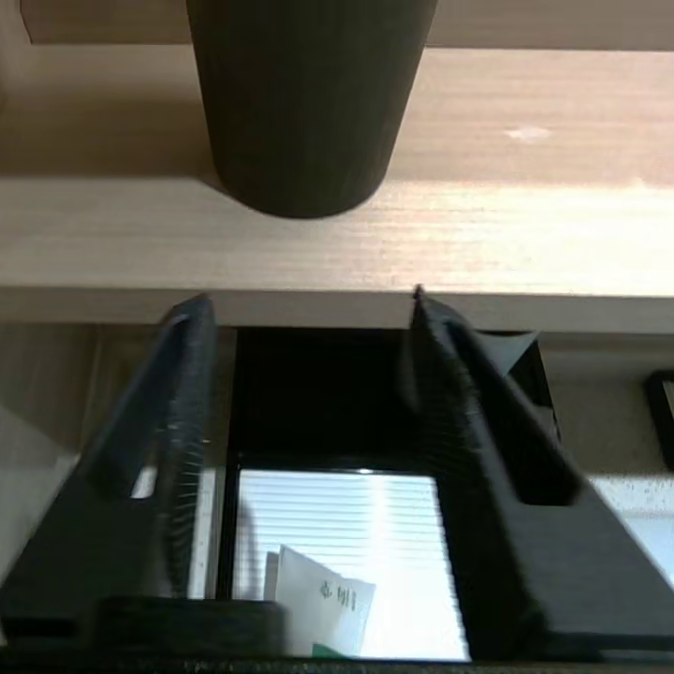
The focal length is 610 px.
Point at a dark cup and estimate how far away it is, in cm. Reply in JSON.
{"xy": [306, 62], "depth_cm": 14.6}
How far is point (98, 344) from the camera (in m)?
0.459
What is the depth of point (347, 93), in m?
0.154
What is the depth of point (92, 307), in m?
0.182
